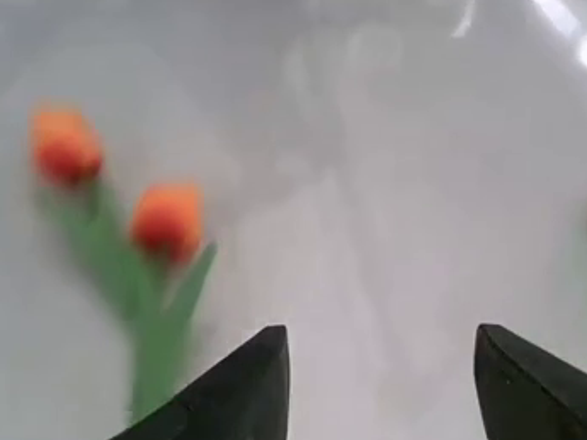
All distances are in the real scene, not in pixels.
Report the point-to-point distance between pixel (x=477, y=124) and pixel (x=99, y=240). 0.269 m
Taking 0.6 m as the threshold, is pixel (x=176, y=67) beyond it from the camera? Yes or no? no
If I drew a straight line from pixel (x=206, y=223) to pixel (x=523, y=242), how long would it be? 0.190 m
At what distance from the camera does pixel (x=99, y=240) appear? 0.294 m
As seen in the photo, which lies farther from the camera: pixel (x=477, y=124) or pixel (x=70, y=259)? pixel (x=477, y=124)
Using depth, how far is pixel (x=176, y=67) from pixel (x=579, y=354)? 0.328 m
